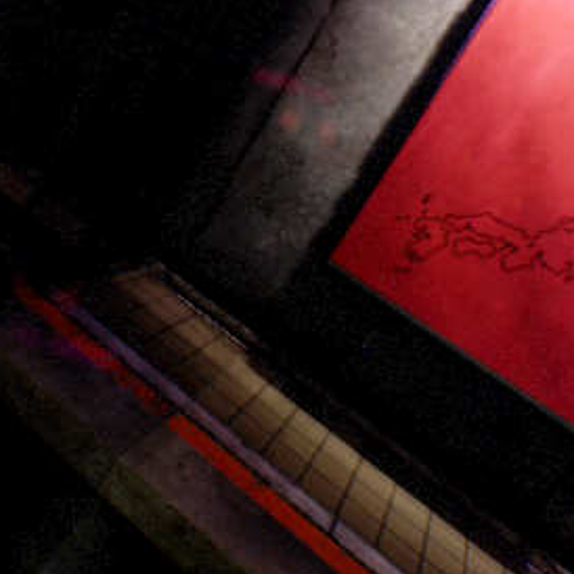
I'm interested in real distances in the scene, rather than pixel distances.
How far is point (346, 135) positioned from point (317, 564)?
3.72m

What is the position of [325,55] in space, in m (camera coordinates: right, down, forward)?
(0.37, -2.27, 6.41)

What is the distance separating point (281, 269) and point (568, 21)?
3320 mm

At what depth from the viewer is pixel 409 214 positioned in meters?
5.78

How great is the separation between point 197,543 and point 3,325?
2.07m

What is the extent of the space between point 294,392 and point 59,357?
2.52 m

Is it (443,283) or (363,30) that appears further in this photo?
(363,30)

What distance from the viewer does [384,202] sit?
5.82m

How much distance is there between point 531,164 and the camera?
17.9 feet

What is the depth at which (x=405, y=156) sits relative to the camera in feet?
18.7

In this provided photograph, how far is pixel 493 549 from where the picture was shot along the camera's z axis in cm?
641

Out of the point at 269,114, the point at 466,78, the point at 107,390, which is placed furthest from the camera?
the point at 269,114

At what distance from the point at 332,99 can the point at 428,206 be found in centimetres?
155

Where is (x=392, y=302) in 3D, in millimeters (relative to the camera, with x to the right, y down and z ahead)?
(872, 103, 5958)

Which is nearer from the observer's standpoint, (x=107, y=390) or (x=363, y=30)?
(x=107, y=390)

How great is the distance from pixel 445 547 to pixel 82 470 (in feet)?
10.0

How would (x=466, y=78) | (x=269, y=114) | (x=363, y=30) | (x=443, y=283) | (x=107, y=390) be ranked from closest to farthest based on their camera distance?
(x=107, y=390)
(x=466, y=78)
(x=443, y=283)
(x=363, y=30)
(x=269, y=114)

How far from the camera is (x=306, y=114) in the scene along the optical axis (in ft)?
21.5

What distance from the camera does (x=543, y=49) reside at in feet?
17.3

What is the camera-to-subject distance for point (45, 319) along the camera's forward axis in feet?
17.3

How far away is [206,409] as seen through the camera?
18.2 feet

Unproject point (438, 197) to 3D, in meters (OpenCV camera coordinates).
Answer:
(1.23, -0.76, 5.69)
